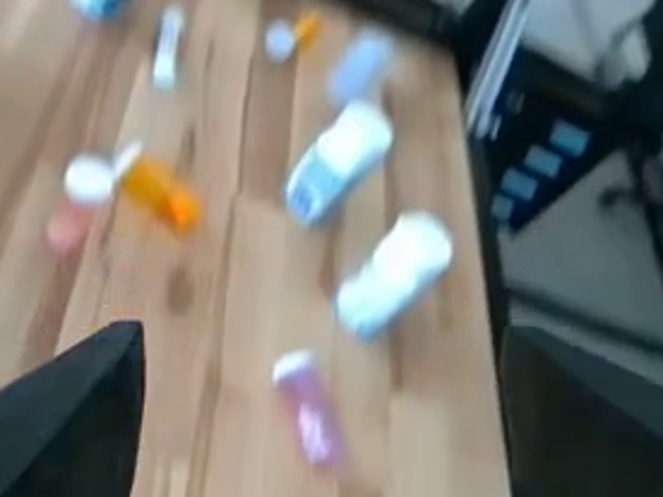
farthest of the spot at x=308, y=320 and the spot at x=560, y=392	spot at x=308, y=320
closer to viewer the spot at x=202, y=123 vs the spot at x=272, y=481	spot at x=272, y=481
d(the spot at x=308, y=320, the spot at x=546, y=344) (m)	0.442
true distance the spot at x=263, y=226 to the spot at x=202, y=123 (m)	0.098
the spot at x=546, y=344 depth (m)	0.098
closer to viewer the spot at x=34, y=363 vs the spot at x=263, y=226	spot at x=34, y=363
